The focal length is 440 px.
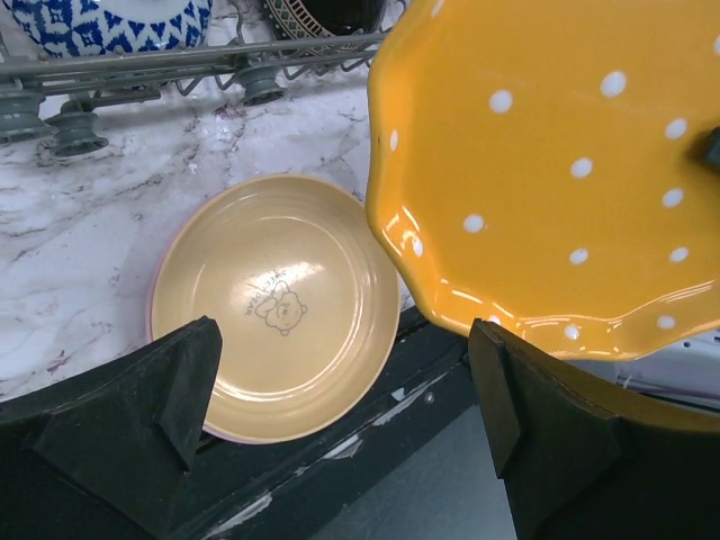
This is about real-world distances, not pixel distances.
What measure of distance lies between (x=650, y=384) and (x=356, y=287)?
25.39 inches

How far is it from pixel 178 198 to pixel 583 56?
0.260 metres

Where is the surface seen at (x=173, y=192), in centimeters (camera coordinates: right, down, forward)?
(-13.2, -5.7, 30.5)

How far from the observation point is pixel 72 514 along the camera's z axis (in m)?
0.076

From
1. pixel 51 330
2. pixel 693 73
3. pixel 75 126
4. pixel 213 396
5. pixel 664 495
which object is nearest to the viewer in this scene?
pixel 664 495

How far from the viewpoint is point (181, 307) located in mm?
296

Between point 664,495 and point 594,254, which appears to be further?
point 594,254

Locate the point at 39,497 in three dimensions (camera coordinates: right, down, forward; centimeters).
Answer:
(-5.1, 3.5, 6.9)

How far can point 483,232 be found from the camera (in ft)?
0.600

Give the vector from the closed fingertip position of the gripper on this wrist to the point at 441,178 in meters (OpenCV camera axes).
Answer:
(0.037, -0.056, 0.020)

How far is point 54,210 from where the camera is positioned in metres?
0.263

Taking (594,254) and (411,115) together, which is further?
(594,254)

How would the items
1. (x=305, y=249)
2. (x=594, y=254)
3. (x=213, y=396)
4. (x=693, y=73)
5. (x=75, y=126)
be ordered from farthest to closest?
(x=305, y=249), (x=213, y=396), (x=75, y=126), (x=594, y=254), (x=693, y=73)

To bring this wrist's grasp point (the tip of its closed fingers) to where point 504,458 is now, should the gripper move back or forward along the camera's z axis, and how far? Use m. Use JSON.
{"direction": "back", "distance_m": 0.030}

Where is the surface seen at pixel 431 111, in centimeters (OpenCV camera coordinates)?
(2.4, -5.8, 15.5)

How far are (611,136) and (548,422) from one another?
0.401 feet

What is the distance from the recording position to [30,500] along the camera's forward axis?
0.219ft

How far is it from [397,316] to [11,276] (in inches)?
10.59

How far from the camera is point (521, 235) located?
0.185 meters

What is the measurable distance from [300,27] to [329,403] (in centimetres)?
29.0

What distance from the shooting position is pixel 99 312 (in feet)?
0.918

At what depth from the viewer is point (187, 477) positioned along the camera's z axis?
320 mm

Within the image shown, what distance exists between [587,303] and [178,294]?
24.5 centimetres

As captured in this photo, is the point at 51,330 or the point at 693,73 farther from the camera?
the point at 51,330

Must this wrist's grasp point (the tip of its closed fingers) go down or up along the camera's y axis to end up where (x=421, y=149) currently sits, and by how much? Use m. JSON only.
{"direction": "up", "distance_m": 0.065}

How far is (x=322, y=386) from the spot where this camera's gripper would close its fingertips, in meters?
0.232

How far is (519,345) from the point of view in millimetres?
116
